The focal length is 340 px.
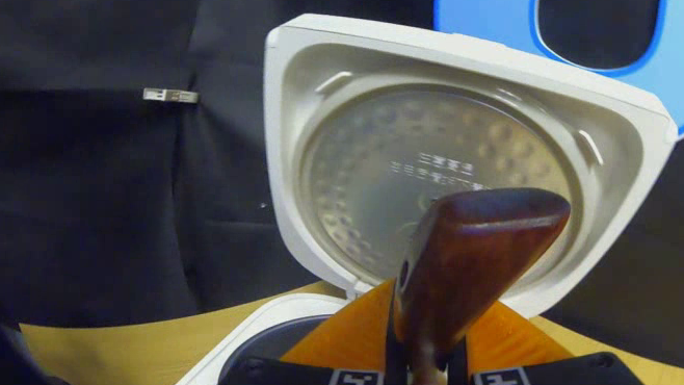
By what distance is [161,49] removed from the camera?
0.47 m

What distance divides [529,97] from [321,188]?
0.516 feet

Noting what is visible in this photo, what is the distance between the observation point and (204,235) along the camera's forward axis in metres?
0.64

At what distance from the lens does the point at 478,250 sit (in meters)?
0.07

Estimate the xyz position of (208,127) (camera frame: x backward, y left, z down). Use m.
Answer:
(-0.532, 0.232, -0.114)

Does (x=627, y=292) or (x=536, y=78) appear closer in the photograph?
(x=536, y=78)

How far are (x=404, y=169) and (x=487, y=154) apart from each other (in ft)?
0.18

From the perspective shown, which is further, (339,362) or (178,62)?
(178,62)

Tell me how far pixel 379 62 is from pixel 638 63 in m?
0.21

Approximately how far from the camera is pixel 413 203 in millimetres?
218

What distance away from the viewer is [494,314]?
0.349 feet

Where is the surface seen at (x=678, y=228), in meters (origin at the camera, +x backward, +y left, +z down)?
(-0.200, -0.314, 0.062)

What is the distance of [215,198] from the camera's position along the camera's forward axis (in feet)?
1.97

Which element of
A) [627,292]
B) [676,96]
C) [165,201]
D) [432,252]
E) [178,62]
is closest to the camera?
[432,252]

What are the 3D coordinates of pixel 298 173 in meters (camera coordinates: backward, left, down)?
(-0.234, 0.031, -0.015)

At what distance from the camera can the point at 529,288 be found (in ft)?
0.67

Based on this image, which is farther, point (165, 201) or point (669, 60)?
point (165, 201)

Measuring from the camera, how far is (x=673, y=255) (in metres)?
0.21

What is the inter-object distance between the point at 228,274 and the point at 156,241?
0.18m

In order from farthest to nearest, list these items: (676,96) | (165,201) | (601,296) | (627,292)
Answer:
1. (165,201)
2. (601,296)
3. (627,292)
4. (676,96)

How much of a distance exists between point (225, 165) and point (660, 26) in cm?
62.6

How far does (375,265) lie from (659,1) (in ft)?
1.10

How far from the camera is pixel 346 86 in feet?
0.59
